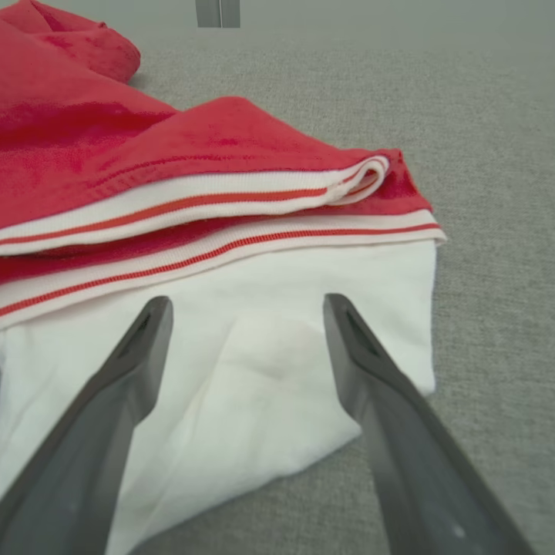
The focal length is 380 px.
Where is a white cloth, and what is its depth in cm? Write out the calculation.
Pixel: (248, 418)
Opposite edges: (185, 277), (242, 492)
Apparent size = sqrt((242 - 185)^2 + (492 - 277)^2) = 222 px
True size ≈ 6.8 cm
Depth = focal length * true size / apparent size = 380 * 6.8 / 222 = 11.6 cm
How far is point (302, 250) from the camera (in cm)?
13.4
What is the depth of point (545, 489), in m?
0.095
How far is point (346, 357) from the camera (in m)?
0.085
